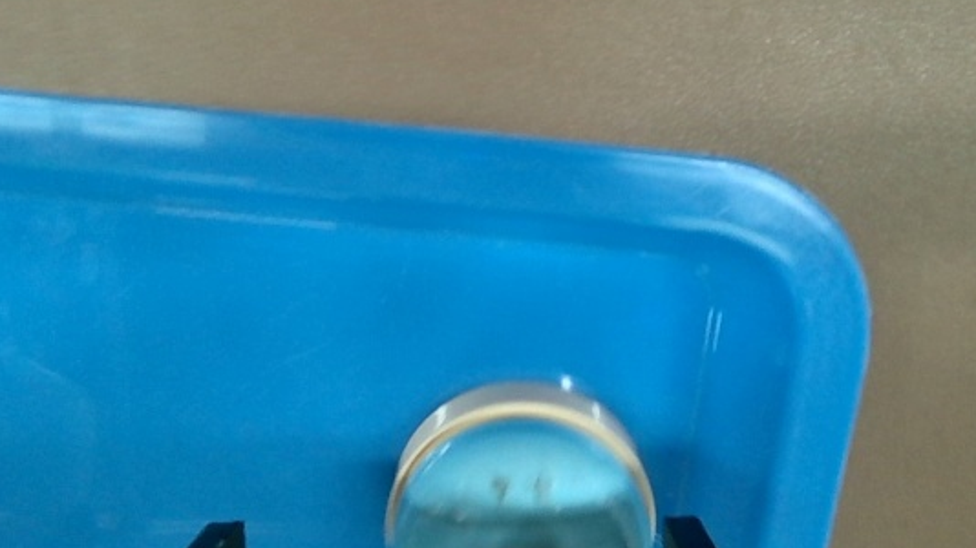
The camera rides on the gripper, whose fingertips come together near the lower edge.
In the wrist camera image, what side-to-side and up-down translation aligns the tool tip with the tray near (790, 384), in centimetres? 7 cm right, 4 cm up
How close are the fingertips to the blue bell near (519, 528), distance-wise, in centimetres? about 3 cm
